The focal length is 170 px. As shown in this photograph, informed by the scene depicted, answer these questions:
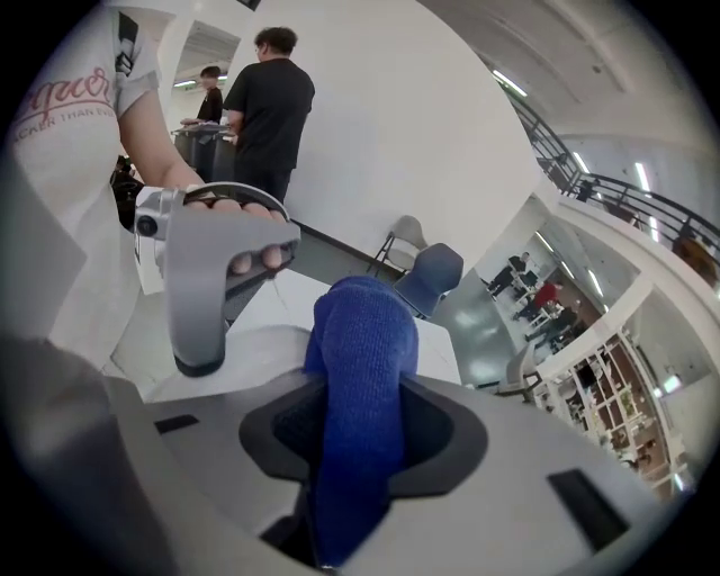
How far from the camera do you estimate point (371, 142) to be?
4.381ft

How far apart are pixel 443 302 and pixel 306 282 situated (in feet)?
8.290

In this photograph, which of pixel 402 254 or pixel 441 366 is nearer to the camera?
pixel 441 366

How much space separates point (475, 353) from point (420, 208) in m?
2.002

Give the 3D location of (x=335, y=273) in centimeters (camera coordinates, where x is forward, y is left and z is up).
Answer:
(183.3, 30.6, 15.2)

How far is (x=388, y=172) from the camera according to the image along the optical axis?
1498 mm

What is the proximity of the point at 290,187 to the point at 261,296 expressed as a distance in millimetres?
1900

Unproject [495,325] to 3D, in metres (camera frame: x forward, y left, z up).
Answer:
(2.763, -2.550, -0.734)

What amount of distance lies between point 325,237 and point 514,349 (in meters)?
3.790

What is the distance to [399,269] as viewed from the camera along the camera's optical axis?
232.8 cm

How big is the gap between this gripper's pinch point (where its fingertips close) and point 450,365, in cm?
56.5

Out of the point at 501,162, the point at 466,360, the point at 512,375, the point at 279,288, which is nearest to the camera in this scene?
the point at 279,288

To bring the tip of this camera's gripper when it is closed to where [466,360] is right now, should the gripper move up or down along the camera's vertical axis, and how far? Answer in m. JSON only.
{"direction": "down", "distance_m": 0.857}

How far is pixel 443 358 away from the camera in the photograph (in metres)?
0.536

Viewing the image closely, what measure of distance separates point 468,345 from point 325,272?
2.098m

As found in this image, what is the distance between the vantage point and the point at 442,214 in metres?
1.666

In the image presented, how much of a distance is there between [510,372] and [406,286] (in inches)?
42.20

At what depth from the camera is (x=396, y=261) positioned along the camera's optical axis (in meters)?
1.608

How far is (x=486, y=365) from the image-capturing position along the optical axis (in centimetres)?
189.4

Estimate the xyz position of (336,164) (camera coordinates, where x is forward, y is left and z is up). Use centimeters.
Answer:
(152.3, 27.8, 127.7)

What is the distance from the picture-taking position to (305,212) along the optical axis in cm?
191.8

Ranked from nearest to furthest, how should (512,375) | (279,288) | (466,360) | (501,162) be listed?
1. (279,288)
2. (512,375)
3. (501,162)
4. (466,360)

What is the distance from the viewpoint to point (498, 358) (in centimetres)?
210.7

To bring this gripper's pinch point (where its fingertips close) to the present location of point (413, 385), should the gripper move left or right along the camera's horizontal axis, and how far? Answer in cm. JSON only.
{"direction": "right", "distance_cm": 3.3}

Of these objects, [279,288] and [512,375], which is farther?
[512,375]

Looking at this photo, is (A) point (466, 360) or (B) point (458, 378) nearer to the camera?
(B) point (458, 378)

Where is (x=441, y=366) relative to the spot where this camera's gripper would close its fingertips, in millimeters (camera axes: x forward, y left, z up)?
(400, -266, -208)
